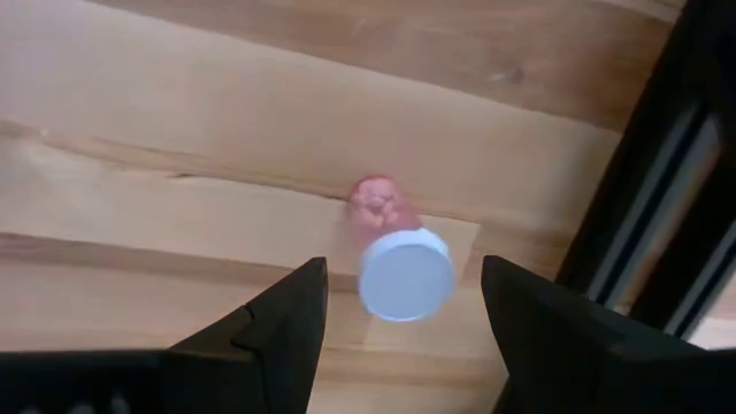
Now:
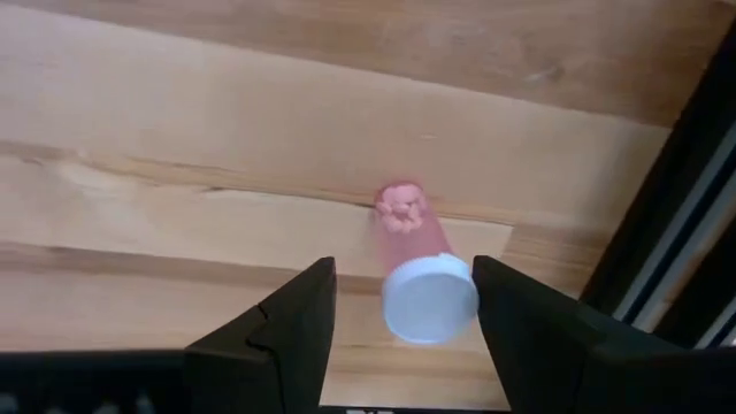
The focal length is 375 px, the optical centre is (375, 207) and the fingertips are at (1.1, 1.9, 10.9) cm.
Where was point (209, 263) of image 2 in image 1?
[171, 255]
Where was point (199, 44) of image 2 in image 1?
[180, 28]
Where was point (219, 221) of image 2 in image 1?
[185, 209]
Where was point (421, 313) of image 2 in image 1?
[398, 288]
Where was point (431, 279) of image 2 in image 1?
[403, 248]
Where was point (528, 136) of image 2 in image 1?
[493, 134]
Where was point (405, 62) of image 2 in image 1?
[379, 57]
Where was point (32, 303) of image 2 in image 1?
out of view
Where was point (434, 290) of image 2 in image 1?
[410, 262]
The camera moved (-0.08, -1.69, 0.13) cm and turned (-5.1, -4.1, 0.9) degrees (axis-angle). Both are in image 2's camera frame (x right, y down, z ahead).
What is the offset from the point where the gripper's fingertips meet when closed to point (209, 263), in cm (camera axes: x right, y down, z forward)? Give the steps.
Same point in image 1: (171, 255)
Lens distortion: small
Corrected for the turn = (171, 255) rotated by (5.1, 4.1, -0.9) degrees = (206, 223)
Disparity in y = 223 - 263 = -40 px
Pixels from centre = 223 - 207 = 16 px
Depth = (focal length * move down - pixels from centre * move ahead) / disparity = (375 * (-1.69) - 16 * 0.13) / (-40) = (-633.75 - 2.08) / (-40) = -635.83 / (-40) = 15.9 cm
Right of the camera = (x - centre x) * depth / focal length = (209 - 375) * 15.9 / 375 = -7.0 cm
Down from the camera = (y - centre y) * depth / focal length = (263 - 207) * 15.9 / 375 = 2.4 cm
Offset = (right, down, depth) - fingertips = (-7.0, 2.4, 15.9) - (1.1, 1.9, 10.9) = (-8.1, 0.5, 5.0) cm
Between the fingers? no
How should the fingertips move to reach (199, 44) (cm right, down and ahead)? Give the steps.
Same point in image 1: (180, 28)
Lens distortion: small
Corrected for the turn = (180, 28) rotated by (5.1, 4.1, -0.9) degrees = (202, -5)
Disparity in y = -5 - 44 = -49 px
Pixels from centre = -5 - 207 = -212 px
Depth = (focal length * move down - pixels from centre * move ahead) / disparity = (375 * (-1.69) - (-212) * 0.13) / (-49) = (-633.75 - (-27.56)) / (-49) = -606.19 / (-49) = 12.4 cm
Right of the camera = (x - centre x) * depth / focal length = (199 - 375) * 12.4 / 375 = -5.8 cm
Down from the camera = (y - centre y) * depth / focal length = (44 - 207) * 12.4 / 375 = -5.4 cm
Offset = (right, down, depth) - fingertips = (-5.8, -5.4, 12.4) - (1.1, 1.9, 10.9) = (-6.9, -7.3, 1.5) cm
Between the fingers? no
